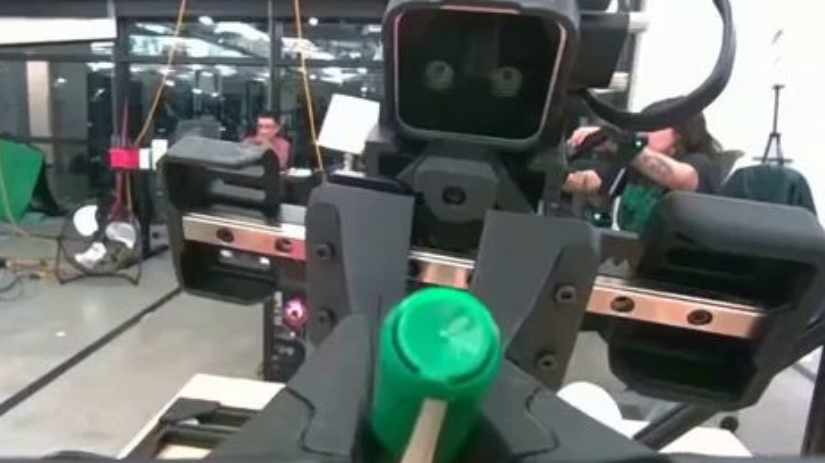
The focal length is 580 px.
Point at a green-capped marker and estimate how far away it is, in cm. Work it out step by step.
Pixel: (441, 351)
Edges: (377, 378), (486, 392)
Span in the image = sqrt((486 - 377)^2 + (392 - 378)^2) = 110 px
Physical span: about 1.2 cm
Distance = focal length * physical span / span in the image = 580 * 1.2 / 110 = 6.3 cm
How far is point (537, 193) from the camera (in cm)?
16.9
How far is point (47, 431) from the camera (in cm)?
230.9
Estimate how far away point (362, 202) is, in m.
0.155
